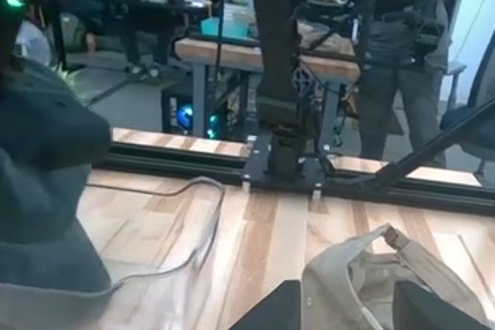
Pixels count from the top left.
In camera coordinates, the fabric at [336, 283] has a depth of 37.7 cm.
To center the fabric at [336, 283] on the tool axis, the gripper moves 1.1 cm right and 11.9 cm down.
